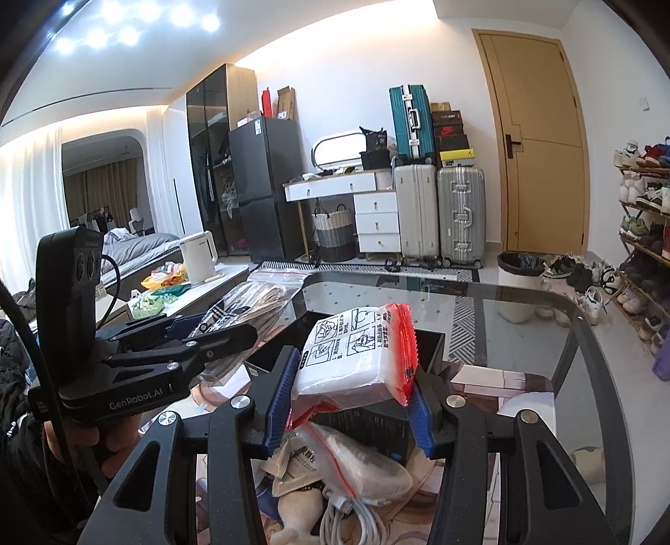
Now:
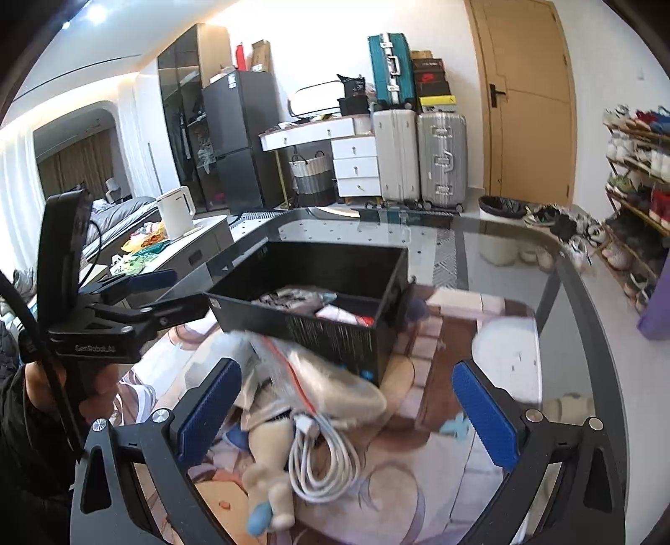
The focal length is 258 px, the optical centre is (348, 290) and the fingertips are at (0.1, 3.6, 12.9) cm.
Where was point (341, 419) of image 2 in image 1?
[373, 498]
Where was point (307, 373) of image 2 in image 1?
[343, 457]
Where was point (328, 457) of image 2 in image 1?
[356, 529]
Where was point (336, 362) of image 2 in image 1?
[368, 444]
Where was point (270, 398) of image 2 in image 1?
[302, 469]
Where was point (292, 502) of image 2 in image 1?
out of view
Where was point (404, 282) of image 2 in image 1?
[438, 368]
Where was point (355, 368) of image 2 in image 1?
[385, 450]
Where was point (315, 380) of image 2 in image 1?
[354, 464]
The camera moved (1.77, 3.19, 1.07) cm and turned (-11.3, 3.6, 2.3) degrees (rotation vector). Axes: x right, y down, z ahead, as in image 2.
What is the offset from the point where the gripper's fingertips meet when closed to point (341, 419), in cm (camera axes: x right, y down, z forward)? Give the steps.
Match in image 1: (373, 498)
Lens distortion: too large to triangulate
Depth: about 14.3 cm
Right of the camera: about -0.4 cm
Down from the camera: about 7.8 cm
From the fingertips = (right, down, depth) - fingertips = (-0.4, 7.8, 14.3) - (0.1, 3.6, 12.9) = (-0.5, 4.2, 1.4) cm
Between the fingers? no
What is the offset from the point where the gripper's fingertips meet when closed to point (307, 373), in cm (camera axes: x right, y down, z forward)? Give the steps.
Match in image 1: (343, 457)
Lens distortion: too large to triangulate
Depth: about 14.8 cm
Right of the camera: about -2.4 cm
Down from the camera: about 5.0 cm
From the fingertips = (right, down, depth) - fingertips = (-2.4, 5.0, 14.8) - (0.1, 3.6, 12.9) = (-2.5, 1.4, 1.9) cm
Between the fingers? no
